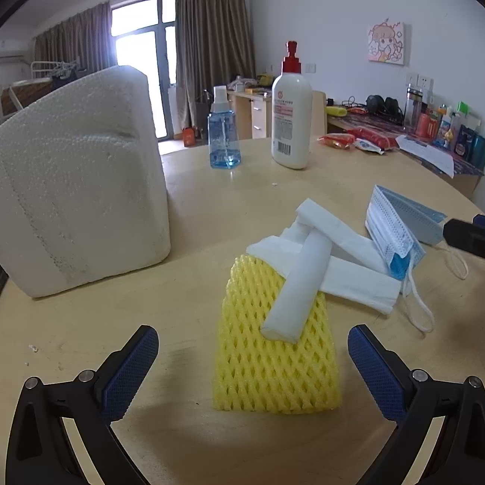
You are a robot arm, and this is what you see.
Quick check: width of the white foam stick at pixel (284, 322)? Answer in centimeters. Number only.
2.1

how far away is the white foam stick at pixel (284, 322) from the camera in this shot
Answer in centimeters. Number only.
12.5

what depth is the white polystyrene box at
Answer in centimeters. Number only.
11.1

